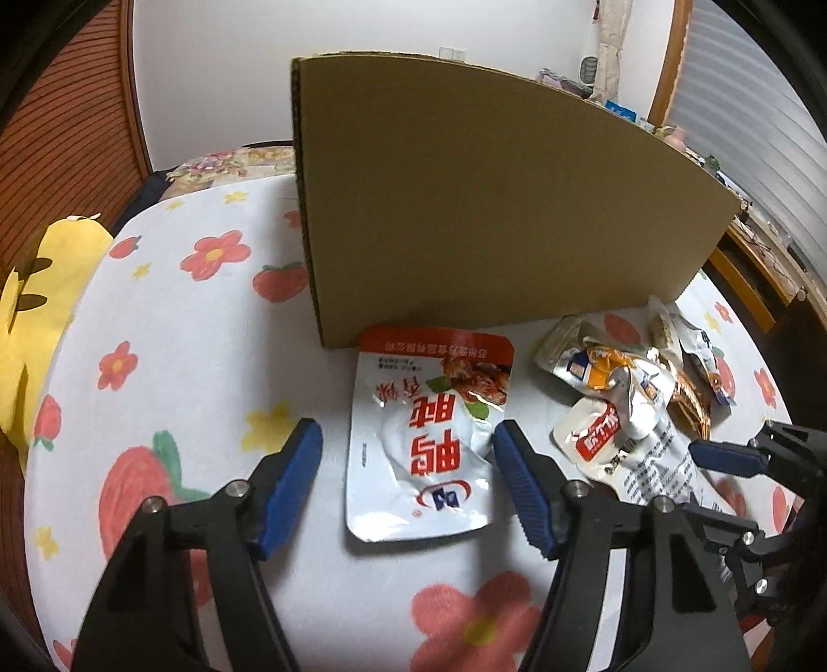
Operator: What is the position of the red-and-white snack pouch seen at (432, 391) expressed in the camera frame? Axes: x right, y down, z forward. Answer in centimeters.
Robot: 0.8, 1.9, 12.3
